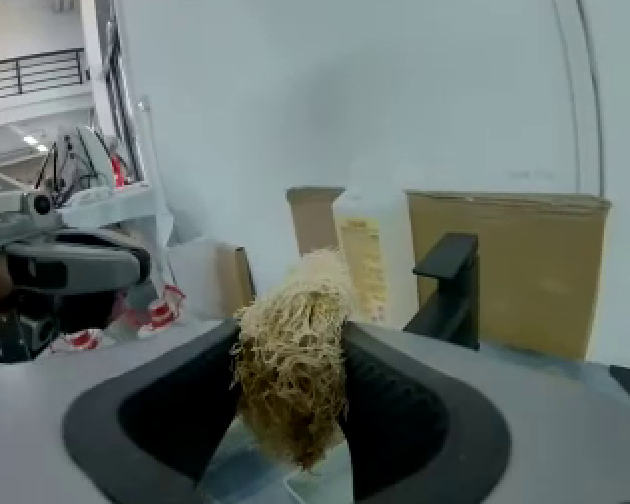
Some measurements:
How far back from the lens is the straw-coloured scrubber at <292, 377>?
Approx. 10.1 cm.

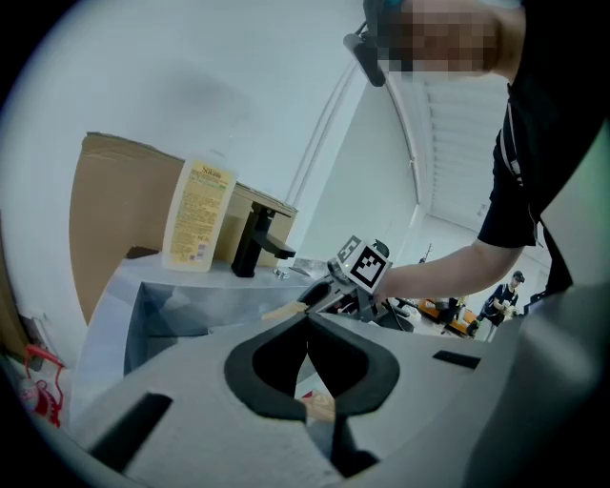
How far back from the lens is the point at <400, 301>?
Approx. 118.5 cm.

